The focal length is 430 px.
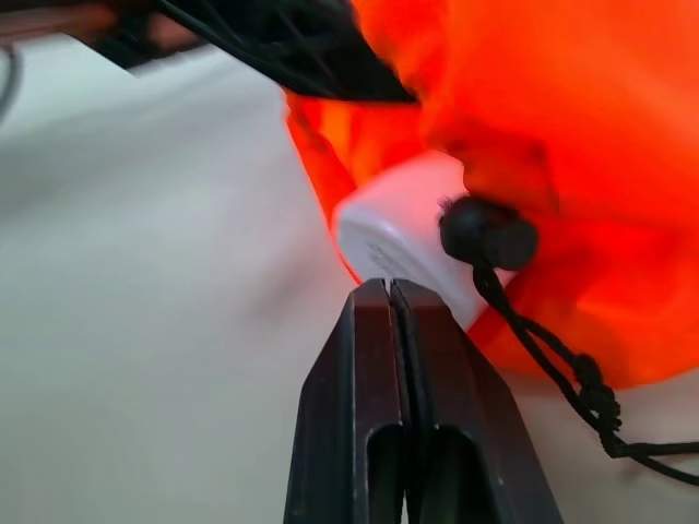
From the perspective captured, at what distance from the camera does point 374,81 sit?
0.096m

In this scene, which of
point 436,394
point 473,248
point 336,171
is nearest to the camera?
point 436,394

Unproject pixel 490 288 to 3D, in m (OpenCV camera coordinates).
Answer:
(0.031, 0.006, 0.092)

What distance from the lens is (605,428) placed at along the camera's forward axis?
100mm

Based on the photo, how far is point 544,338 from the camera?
3.82 inches

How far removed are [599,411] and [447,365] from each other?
6.0cm

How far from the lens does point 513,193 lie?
0.257 ft

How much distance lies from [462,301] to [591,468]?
0.051 meters

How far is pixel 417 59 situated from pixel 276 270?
0.323ft

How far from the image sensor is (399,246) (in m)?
0.096

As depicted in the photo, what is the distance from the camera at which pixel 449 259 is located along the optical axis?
93 mm

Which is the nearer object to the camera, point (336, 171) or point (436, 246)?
point (436, 246)

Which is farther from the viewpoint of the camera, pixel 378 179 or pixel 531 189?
pixel 378 179

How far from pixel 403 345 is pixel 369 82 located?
0.059 m

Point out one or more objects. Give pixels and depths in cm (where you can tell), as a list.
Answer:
- black cord (552, 354)
- small black stopper (485, 231): 8.0 cm
- white tube (406, 229): 9.5 cm

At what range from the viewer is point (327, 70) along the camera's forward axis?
9.4 centimetres

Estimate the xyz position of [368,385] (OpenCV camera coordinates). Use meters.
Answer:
(0.003, 0.018, 0.061)

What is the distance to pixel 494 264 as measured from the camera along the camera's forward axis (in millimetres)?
84
